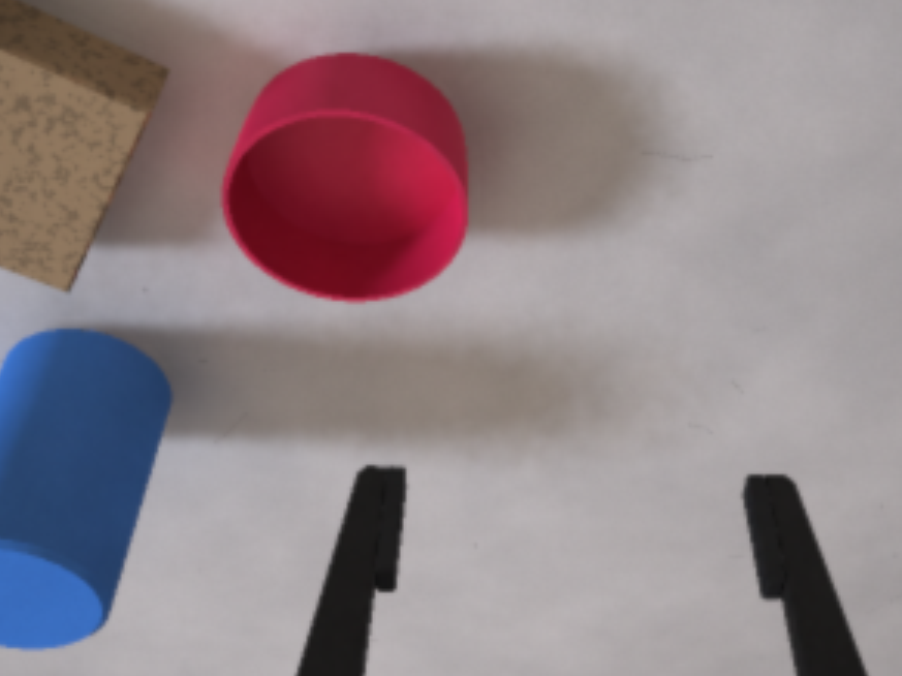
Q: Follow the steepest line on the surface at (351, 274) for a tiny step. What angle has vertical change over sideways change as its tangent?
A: 88°.
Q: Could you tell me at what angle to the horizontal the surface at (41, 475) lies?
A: 90°.
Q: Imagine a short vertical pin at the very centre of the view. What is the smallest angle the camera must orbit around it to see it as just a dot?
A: 45°.
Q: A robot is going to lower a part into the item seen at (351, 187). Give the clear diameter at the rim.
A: 4.3 centimeters.
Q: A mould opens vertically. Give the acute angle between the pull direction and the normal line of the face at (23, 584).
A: 0°.
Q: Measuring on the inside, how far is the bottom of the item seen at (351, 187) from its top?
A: 1.6 centimeters.
